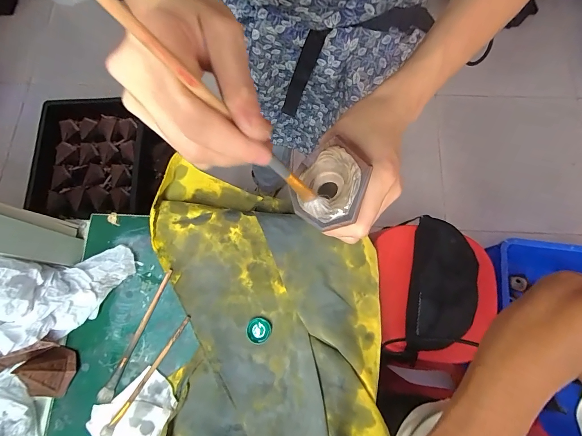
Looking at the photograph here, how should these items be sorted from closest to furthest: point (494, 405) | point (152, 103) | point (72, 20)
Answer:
point (152, 103), point (494, 405), point (72, 20)

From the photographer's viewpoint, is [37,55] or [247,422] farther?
[37,55]

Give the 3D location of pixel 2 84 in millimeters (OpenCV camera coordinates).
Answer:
(-1174, -545, 1288)

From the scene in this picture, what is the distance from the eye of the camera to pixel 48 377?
1.272 ft

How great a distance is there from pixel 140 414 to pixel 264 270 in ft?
0.775

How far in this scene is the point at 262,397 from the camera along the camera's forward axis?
1.328 feet

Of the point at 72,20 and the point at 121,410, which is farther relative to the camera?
the point at 72,20

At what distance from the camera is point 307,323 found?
1.336ft

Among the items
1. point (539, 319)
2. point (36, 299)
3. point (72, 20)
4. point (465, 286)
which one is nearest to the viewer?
point (539, 319)

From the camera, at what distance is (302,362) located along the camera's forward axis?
15.60 inches

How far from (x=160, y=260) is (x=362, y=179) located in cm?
34.6

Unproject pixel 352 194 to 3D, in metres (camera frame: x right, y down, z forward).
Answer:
(0.043, -0.017, 0.221)

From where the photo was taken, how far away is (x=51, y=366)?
39.3 centimetres

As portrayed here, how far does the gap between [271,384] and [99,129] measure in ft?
3.027

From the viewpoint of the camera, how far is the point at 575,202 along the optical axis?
121.4 cm

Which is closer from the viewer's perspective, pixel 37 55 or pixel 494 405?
pixel 494 405

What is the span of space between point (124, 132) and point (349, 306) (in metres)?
0.858

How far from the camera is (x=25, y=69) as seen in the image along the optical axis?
1.303 metres

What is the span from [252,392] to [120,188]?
729 millimetres

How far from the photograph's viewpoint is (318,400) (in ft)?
1.255

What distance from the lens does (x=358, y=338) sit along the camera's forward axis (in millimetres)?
413

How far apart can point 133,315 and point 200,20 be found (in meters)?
0.404

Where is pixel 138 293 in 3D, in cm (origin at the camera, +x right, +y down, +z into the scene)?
(-21.4, 10.7, 44.5)
